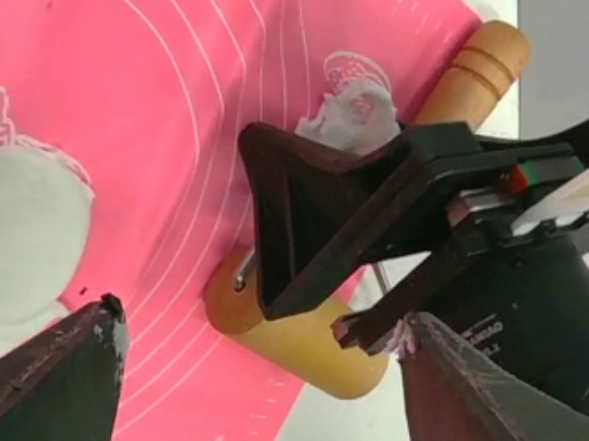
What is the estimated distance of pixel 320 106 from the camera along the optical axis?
332mm

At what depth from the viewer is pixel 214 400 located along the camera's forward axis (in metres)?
0.364

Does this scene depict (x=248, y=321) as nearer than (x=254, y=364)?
Yes

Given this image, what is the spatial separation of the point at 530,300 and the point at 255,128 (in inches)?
4.85

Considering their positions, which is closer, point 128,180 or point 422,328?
point 422,328

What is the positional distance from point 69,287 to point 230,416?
12.4 centimetres

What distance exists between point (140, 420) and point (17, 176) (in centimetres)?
13.4

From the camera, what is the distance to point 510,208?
0.215 meters

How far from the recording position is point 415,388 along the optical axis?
0.437ft

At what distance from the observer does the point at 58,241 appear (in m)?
0.275

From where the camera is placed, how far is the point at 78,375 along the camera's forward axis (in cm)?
11.9

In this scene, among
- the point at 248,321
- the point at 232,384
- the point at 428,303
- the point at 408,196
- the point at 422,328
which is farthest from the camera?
the point at 232,384

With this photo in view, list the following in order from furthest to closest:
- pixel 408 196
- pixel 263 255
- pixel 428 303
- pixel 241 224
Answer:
pixel 241 224
pixel 263 255
pixel 428 303
pixel 408 196

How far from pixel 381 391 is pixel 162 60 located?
0.822ft

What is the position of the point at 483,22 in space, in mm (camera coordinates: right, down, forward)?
(91, -95, 375)

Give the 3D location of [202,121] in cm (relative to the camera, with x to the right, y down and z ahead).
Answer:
(-3.5, -3.8, 29.7)

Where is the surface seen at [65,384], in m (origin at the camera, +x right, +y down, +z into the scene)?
(-0.033, 0.024, 0.112)

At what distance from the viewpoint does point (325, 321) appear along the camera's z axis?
1.084 feet

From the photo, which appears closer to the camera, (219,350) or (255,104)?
(255,104)

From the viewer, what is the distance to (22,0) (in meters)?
0.240

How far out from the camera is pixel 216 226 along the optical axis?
1.060ft

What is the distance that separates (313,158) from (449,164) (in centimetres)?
6.7

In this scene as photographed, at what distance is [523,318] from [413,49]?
0.555ft
